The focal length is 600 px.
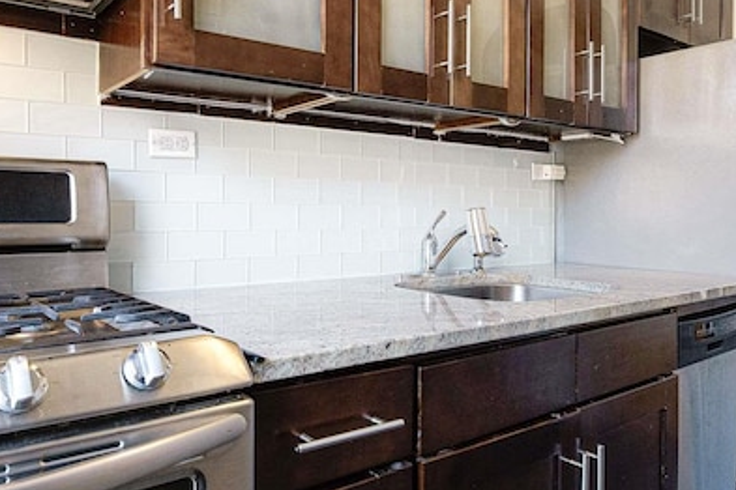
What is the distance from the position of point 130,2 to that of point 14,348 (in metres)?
0.75

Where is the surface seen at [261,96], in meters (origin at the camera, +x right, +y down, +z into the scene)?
(-0.27, -0.37, 1.46)

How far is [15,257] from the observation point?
1100mm

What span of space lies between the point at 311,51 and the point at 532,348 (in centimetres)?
77

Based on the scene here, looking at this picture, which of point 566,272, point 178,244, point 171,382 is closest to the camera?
point 171,382

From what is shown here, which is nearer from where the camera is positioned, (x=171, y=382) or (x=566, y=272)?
(x=171, y=382)

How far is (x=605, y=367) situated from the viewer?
145 cm

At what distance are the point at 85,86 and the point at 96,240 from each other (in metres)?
0.37

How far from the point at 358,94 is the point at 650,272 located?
138 centimetres

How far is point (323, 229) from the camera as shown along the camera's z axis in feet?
5.74

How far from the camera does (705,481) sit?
188 cm

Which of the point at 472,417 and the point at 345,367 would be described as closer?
the point at 345,367

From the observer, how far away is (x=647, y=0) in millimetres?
2249

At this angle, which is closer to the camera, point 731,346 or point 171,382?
point 171,382

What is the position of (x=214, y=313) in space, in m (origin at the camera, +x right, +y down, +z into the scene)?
(-0.31, 0.13, 1.16)

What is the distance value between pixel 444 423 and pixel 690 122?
1.61 m

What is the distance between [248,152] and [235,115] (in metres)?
0.10

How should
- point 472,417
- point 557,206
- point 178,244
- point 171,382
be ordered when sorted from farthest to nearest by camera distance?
1. point 557,206
2. point 178,244
3. point 472,417
4. point 171,382

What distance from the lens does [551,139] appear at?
7.83 feet

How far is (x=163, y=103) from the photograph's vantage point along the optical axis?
1391mm

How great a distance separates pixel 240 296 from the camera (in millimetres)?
1393

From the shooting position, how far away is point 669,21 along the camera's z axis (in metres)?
2.37

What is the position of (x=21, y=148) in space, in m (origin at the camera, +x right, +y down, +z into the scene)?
(-0.73, -0.20, 1.19)
